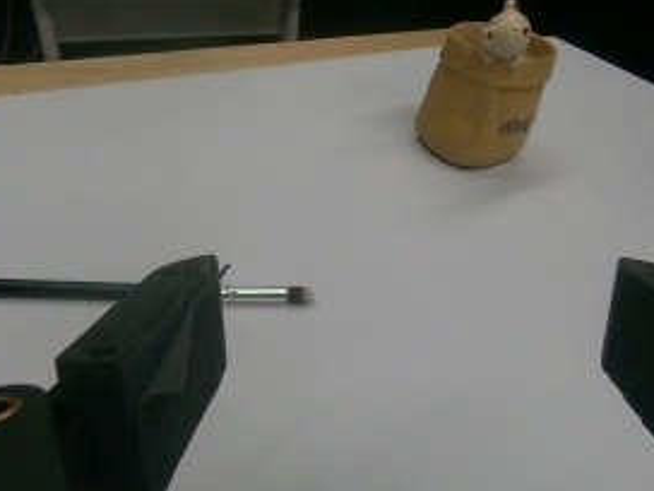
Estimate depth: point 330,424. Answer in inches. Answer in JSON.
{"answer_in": 7.8}
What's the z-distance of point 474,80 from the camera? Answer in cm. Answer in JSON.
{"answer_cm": 33.0}
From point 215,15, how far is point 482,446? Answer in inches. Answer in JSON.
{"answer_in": 69.8}
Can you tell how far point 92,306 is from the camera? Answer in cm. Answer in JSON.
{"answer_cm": 23.2}
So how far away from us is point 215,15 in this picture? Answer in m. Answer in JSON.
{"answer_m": 1.718}
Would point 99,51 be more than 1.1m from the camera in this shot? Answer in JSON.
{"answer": true}
